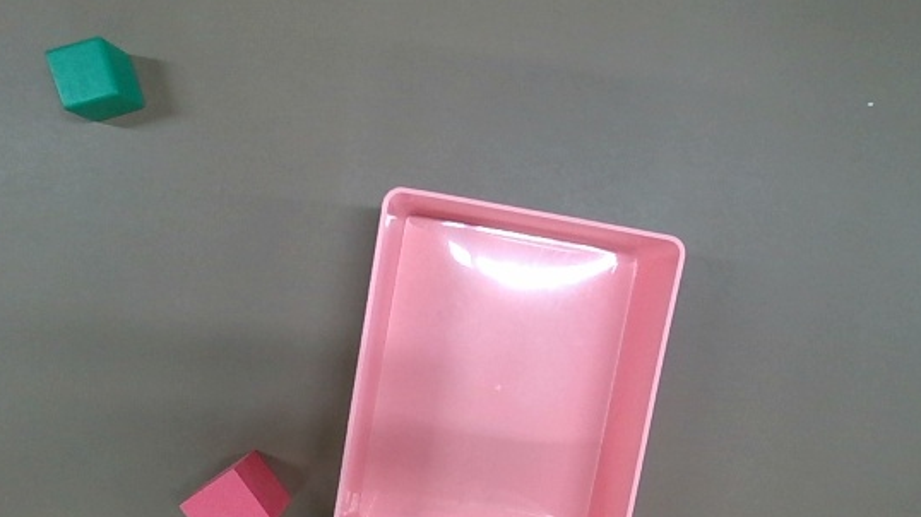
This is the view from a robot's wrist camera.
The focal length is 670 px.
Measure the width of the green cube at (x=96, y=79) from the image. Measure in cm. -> 6.3cm
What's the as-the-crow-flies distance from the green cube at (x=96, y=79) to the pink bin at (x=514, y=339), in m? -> 0.421m
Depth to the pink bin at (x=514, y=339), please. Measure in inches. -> 24.4in
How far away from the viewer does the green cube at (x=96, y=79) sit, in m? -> 0.547m
